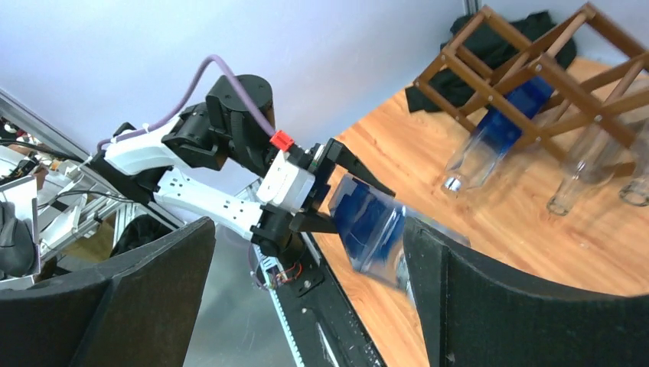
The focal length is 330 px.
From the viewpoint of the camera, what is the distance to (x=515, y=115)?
0.541 meters

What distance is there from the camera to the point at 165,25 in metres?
0.657

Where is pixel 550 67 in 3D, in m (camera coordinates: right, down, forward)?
(0.307, -0.153, 0.436)

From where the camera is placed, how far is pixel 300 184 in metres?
0.309

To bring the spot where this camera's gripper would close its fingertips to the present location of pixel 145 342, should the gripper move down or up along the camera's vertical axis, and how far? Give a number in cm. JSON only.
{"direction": "down", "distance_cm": 2.5}

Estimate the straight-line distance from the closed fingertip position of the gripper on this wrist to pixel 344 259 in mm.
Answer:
538

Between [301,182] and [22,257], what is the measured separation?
0.550 m

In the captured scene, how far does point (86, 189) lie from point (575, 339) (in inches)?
32.98

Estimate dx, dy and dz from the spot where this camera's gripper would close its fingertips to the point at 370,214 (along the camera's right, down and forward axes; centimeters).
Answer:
(5.5, 1.3, 17.9)

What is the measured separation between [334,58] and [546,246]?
62.0 centimetres

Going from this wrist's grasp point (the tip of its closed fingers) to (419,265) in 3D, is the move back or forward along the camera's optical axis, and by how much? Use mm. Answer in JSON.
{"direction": "back", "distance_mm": 25}

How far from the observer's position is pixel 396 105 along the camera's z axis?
2.908 feet

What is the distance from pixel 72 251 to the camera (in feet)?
4.656

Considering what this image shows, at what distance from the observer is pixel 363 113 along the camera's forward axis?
972 mm

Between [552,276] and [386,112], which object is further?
[386,112]

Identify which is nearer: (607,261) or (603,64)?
(607,261)

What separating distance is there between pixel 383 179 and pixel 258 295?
377 millimetres

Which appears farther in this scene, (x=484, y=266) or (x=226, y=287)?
(x=226, y=287)

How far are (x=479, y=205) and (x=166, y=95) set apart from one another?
69.2 centimetres

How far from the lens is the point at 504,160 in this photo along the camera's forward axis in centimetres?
63.9

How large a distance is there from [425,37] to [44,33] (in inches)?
33.92

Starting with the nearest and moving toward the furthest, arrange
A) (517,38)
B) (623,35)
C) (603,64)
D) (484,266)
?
(484,266) < (623,35) < (517,38) < (603,64)

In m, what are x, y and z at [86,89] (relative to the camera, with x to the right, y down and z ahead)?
(-0.476, -0.187, 0.659)

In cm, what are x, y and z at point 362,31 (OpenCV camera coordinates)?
(10.4, -38.0, 83.1)

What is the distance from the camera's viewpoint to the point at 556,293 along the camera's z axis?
0.210 ft

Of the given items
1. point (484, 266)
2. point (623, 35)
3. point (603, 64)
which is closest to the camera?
point (484, 266)

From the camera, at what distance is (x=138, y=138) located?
1.575 feet
